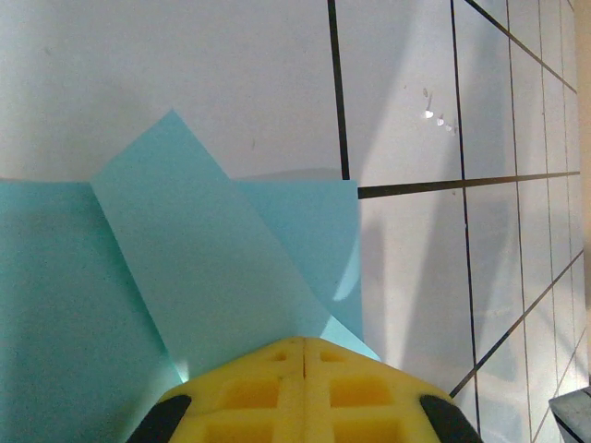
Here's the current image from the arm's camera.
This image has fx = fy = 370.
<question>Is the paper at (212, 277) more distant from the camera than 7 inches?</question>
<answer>no</answer>
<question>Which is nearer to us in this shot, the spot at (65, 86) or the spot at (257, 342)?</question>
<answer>the spot at (65, 86)</answer>
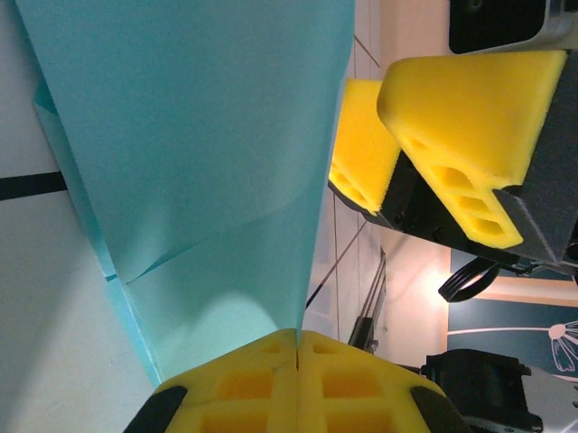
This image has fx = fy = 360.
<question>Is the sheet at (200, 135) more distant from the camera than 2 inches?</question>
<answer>yes</answer>
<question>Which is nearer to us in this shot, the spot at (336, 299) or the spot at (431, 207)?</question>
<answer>the spot at (431, 207)</answer>
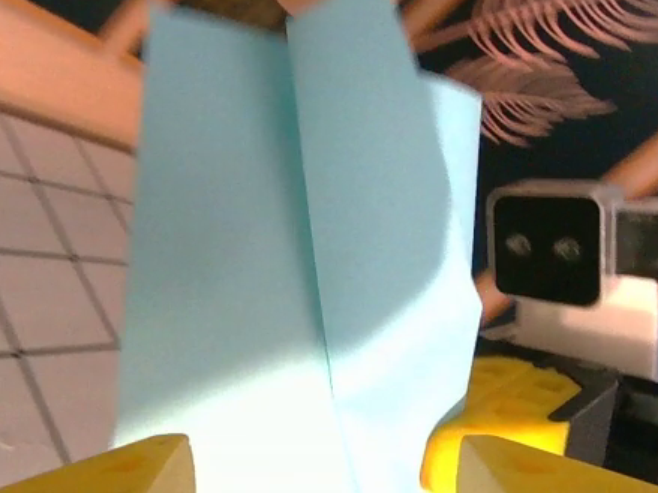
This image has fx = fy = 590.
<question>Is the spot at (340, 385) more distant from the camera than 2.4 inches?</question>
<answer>yes</answer>
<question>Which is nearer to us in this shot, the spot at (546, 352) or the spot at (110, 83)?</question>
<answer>the spot at (546, 352)</answer>
